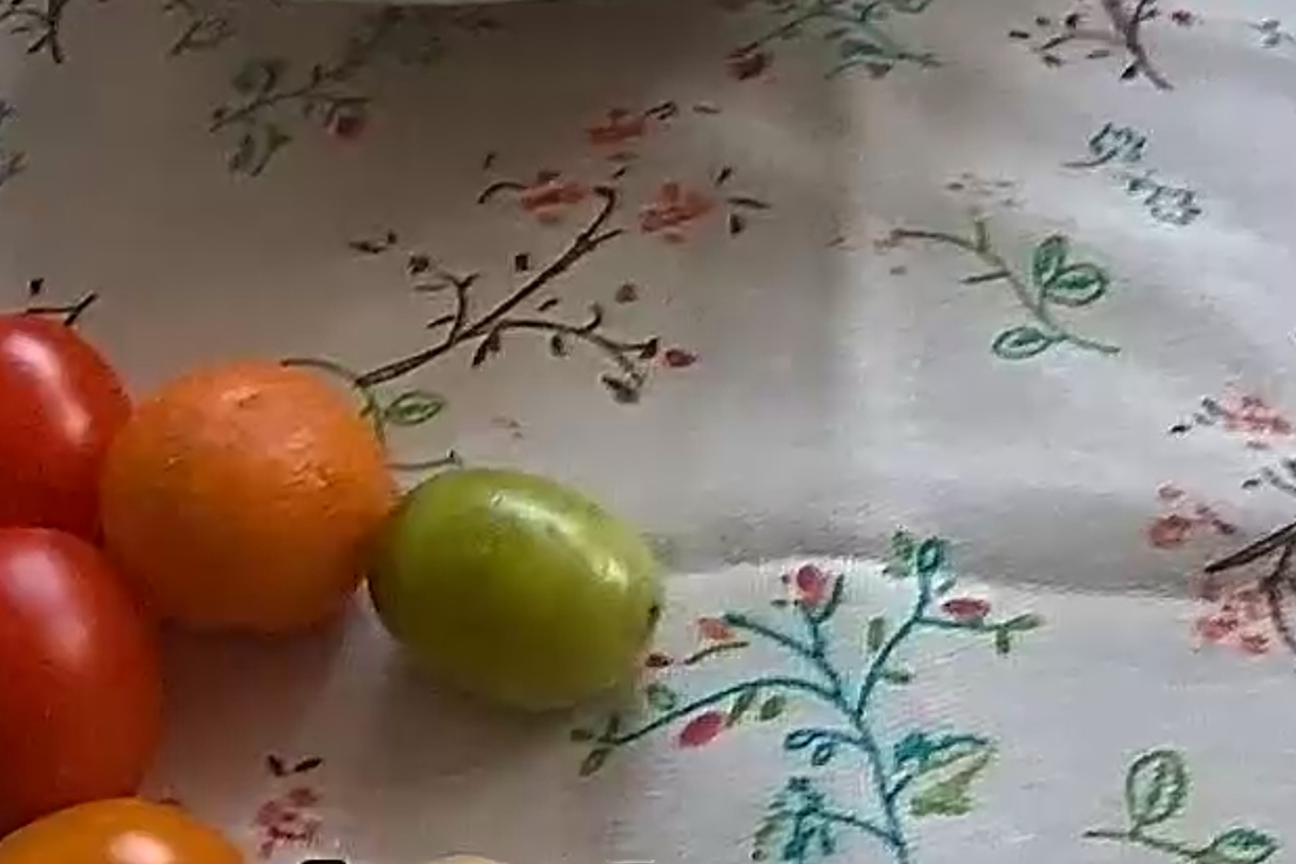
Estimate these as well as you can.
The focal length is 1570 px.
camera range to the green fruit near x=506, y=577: 18 cm
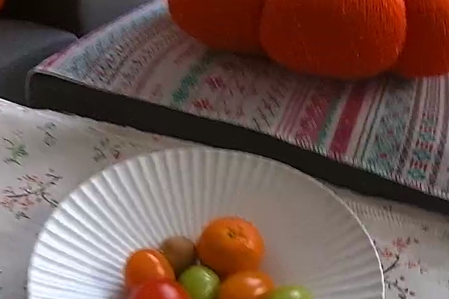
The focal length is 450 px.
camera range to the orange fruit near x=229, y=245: 28 cm
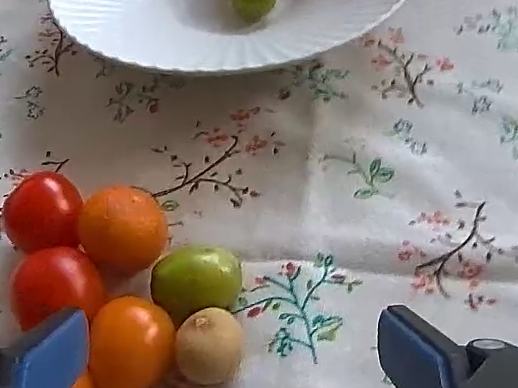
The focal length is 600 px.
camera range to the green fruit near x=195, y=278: 22 cm
